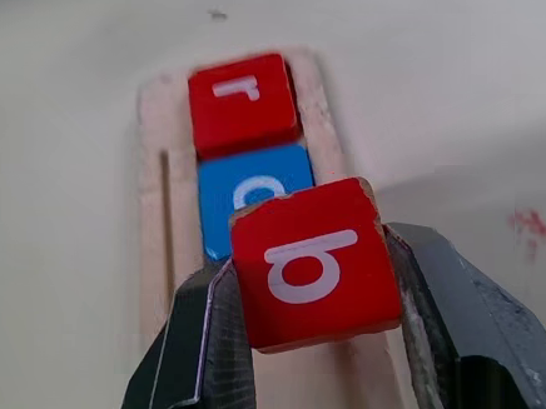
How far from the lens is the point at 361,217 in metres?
0.098

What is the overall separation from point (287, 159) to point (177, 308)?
6.6cm

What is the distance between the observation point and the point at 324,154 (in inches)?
5.48

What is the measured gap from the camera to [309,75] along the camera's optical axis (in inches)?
6.02

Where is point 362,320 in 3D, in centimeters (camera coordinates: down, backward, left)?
(2.1, -8.9, -1.6)

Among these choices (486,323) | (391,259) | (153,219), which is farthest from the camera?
(153,219)

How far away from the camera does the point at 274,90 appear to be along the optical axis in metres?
0.146

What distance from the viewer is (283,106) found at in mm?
143

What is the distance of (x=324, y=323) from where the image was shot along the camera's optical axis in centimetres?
9.0

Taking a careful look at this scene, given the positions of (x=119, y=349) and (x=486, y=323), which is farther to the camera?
(x=119, y=349)

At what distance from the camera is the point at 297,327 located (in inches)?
3.58

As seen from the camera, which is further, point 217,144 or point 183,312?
point 217,144

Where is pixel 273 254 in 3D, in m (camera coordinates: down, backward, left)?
(0.010, -0.098, 0.000)

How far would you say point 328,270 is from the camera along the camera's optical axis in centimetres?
9.4

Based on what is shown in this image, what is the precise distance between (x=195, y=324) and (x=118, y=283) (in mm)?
62

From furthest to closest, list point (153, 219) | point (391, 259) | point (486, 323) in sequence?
1. point (153, 219)
2. point (391, 259)
3. point (486, 323)

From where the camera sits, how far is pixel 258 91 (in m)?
0.146

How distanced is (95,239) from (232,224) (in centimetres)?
5.1

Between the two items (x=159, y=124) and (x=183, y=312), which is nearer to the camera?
(x=183, y=312)

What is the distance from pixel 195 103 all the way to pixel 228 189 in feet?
0.105

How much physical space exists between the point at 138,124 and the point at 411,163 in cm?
8.2

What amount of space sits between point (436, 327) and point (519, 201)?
79mm

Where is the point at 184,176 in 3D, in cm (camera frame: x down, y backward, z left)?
(-0.8, -13.9, 2.5)
